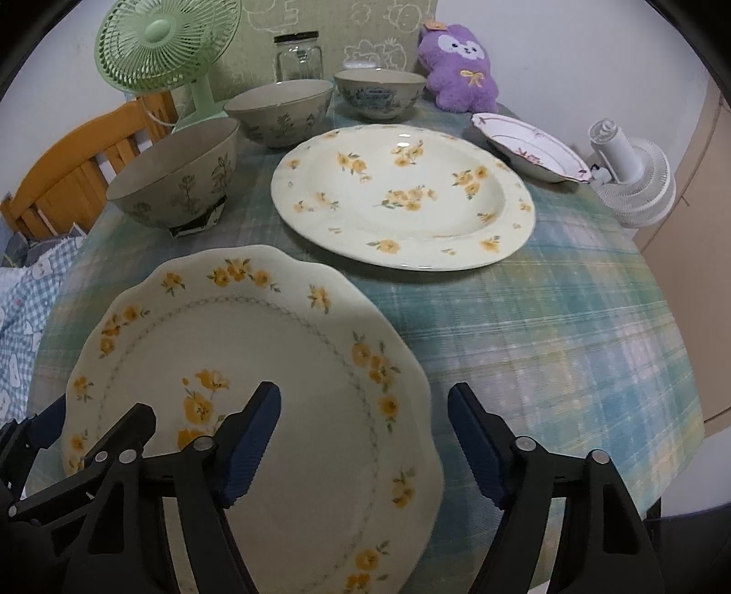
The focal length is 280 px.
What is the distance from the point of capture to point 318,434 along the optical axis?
0.401ft

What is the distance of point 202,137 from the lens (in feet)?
0.638

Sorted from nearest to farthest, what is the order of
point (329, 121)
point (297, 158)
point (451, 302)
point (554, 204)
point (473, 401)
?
1. point (473, 401)
2. point (451, 302)
3. point (297, 158)
4. point (554, 204)
5. point (329, 121)

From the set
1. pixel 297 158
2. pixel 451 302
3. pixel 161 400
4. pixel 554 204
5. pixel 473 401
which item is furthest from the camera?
pixel 554 204

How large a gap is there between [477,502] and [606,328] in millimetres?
170

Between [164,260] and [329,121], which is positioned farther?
[329,121]

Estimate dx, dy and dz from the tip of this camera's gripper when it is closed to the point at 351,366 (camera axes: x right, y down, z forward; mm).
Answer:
(-7, -12, 1)

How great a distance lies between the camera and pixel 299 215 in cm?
16.5

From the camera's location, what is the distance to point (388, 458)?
10.6cm

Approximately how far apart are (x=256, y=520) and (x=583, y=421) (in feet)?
0.645

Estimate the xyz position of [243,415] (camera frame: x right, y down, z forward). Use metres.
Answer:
(-0.040, 0.034, 0.085)

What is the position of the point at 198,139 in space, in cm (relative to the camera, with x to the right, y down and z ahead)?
(-15.6, -16.5, 19.5)

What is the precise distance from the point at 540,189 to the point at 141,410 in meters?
0.400

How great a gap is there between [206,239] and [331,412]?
0.580 feet

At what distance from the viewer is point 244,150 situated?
28.7cm

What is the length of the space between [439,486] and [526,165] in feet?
1.040

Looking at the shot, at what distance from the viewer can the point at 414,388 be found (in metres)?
0.111

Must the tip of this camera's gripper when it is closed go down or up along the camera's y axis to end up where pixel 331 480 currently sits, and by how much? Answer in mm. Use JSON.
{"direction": "down", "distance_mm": 39}

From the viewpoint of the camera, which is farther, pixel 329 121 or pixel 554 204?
pixel 329 121

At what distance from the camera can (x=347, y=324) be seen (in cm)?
13.3

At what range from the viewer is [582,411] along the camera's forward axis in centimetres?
13.4

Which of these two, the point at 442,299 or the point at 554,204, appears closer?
the point at 442,299

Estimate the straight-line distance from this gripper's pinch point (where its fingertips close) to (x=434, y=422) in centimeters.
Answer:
4.2

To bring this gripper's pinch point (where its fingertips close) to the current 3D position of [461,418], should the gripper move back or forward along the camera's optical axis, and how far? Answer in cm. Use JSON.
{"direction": "back", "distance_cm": 3.4}

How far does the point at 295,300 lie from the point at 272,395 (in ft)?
0.188

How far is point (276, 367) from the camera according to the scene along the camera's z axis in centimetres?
13.9

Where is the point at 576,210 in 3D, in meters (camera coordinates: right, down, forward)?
(0.248, -0.120, 0.242)
